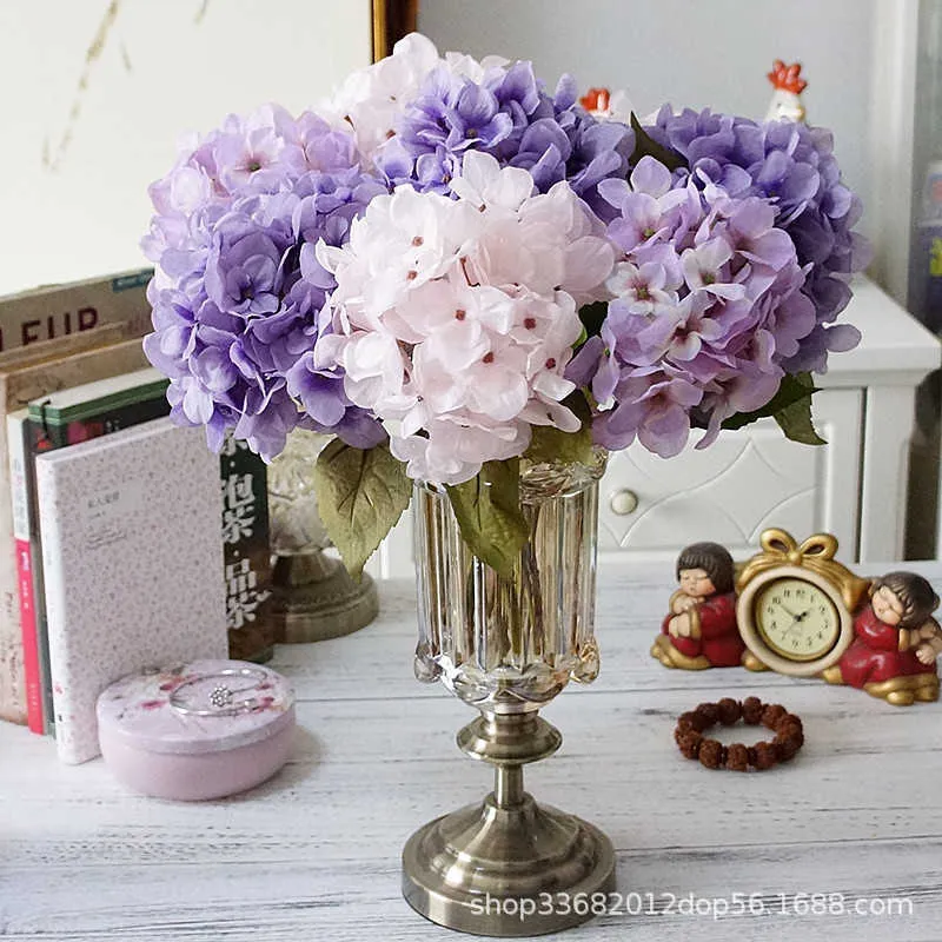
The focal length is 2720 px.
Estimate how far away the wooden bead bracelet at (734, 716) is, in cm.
167.6
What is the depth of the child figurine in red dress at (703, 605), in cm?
178.3
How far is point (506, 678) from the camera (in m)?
1.512
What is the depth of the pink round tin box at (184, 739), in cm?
163.3
